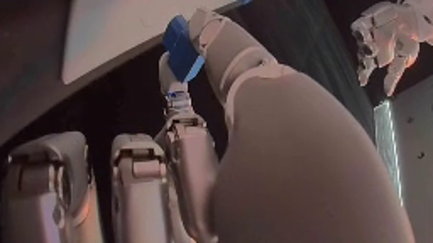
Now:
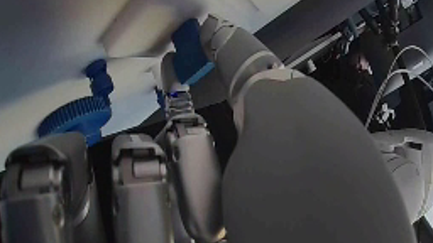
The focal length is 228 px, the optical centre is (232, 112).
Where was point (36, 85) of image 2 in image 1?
out of view
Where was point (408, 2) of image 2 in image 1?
out of view
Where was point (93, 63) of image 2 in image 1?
out of view
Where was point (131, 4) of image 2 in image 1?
out of view
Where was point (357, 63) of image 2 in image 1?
out of view
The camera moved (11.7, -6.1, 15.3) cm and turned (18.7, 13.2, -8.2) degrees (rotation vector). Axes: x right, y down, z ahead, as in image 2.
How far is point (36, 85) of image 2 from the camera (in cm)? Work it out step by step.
In image 1: out of view, so can't triangulate
Estimated depth: about 9.5 cm
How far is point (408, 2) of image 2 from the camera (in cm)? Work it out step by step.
In image 1: out of view, so can't triangulate
Estimated depth: about 108.1 cm
